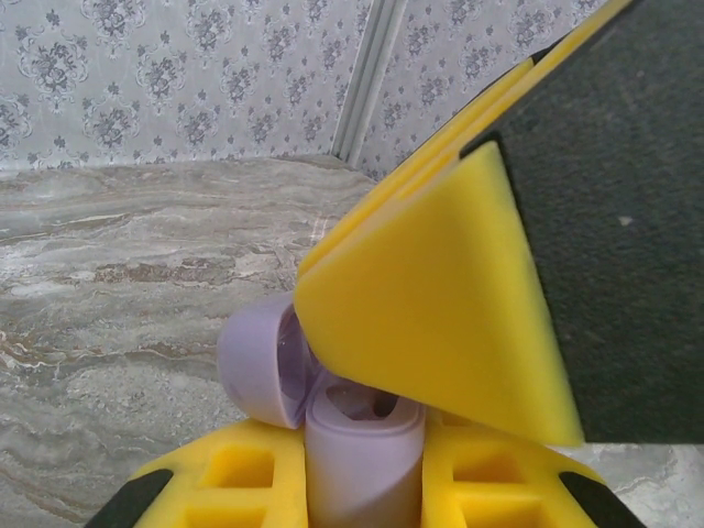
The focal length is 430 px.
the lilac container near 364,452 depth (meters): 0.06
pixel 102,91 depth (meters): 0.49
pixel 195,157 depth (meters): 0.63
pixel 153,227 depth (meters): 0.43
